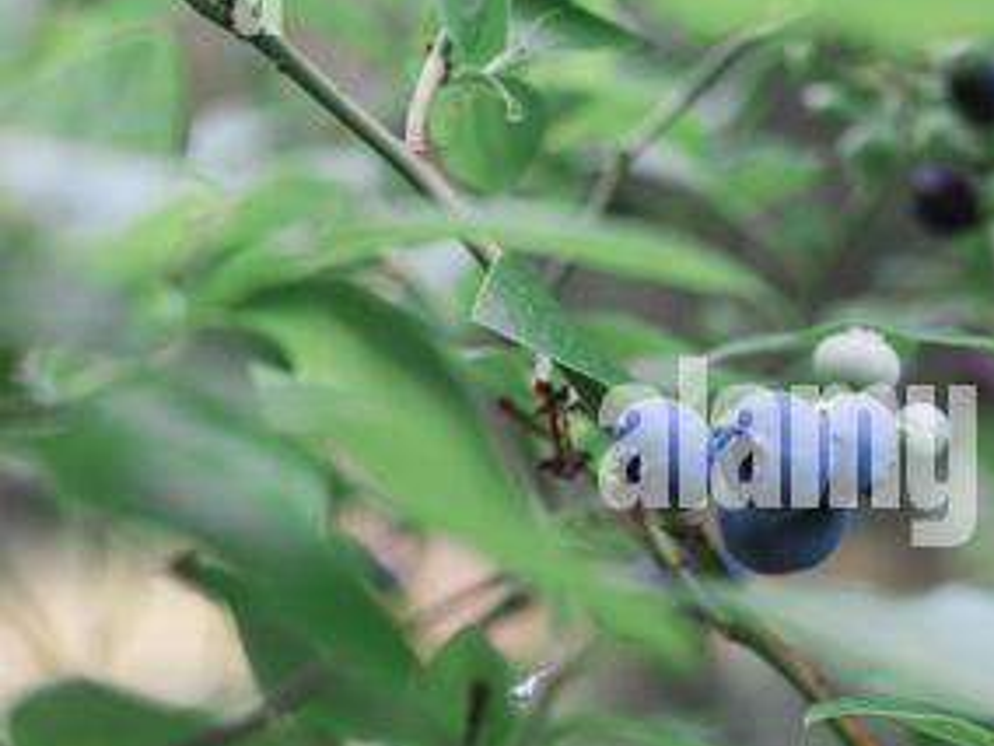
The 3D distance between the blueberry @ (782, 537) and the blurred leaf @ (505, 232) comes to 6.3 centimeters.
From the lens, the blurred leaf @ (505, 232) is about 22.0 centimeters away.
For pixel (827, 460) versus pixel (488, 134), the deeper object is pixel (488, 134).
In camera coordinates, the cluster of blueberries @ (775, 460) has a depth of 26.9 centimeters.
